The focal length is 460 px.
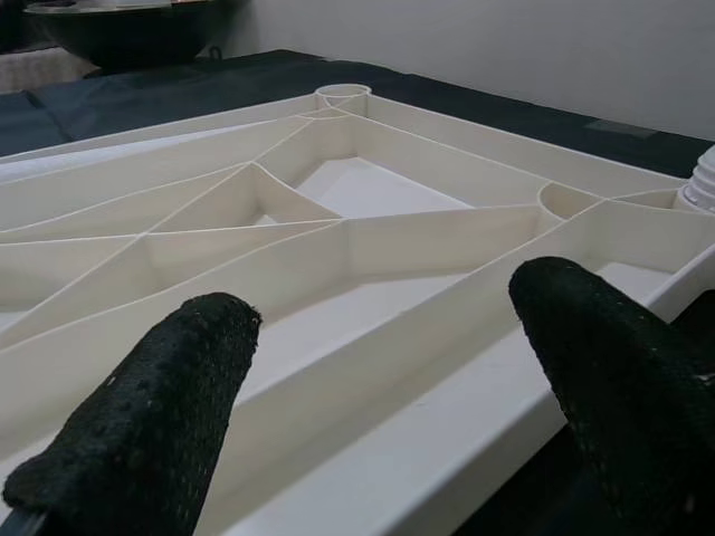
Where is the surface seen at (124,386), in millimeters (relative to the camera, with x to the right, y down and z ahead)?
(-32, 17, 63)

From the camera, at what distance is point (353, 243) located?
224mm

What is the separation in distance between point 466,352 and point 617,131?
14.40 inches

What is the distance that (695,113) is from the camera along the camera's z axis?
0.40 meters

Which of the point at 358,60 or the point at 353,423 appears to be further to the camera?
the point at 358,60

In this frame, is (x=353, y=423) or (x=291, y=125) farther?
(x=291, y=125)

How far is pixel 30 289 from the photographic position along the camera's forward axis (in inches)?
8.44

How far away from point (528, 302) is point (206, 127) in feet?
1.03

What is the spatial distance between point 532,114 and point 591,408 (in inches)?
18.87

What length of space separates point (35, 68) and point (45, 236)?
893 mm

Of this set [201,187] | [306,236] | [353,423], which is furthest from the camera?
[201,187]

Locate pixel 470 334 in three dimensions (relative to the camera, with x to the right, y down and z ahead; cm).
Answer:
(4.7, 2.8, 18.7)

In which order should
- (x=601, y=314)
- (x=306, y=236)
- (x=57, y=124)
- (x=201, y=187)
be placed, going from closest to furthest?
1. (x=601, y=314)
2. (x=306, y=236)
3. (x=201, y=187)
4. (x=57, y=124)

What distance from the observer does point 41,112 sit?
56.6 cm

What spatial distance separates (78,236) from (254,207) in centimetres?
9.9

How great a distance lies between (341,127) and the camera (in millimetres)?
373

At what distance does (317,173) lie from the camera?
35.5 centimetres

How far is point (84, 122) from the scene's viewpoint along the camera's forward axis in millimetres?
522

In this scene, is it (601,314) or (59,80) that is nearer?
(601,314)

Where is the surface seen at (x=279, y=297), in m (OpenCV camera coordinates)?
(-0.036, 0.014, 0.211)

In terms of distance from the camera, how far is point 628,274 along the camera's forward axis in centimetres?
22.2

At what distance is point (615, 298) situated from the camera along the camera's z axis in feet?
0.25

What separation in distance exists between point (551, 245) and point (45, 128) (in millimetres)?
552
